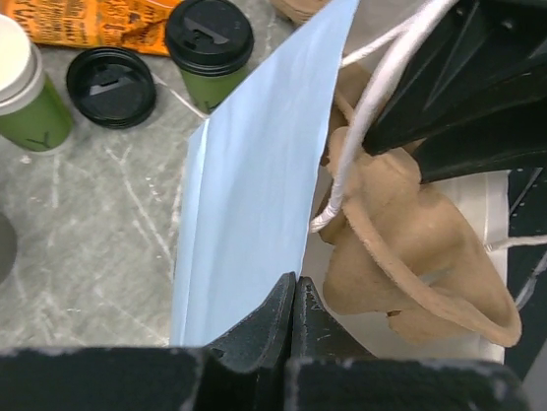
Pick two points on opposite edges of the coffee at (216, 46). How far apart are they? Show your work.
Real size ~ 8.0 cm
Endpoints: (178, 65), (251, 30)
Size in pixels = sqrt((251 - 178)**2 + (65 - 30)**2) = 81 px
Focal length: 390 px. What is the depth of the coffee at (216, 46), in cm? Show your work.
Depth = focal length * real size / size in pixels = 390 * 8.0 / 81 = 38.5 cm
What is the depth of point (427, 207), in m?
0.210
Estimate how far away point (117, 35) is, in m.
0.450
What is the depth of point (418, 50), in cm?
18.3
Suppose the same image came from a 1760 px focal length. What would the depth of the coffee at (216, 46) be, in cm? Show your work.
Depth = focal length * real size / size in pixels = 1760 * 8.0 / 81 = 173.8 cm
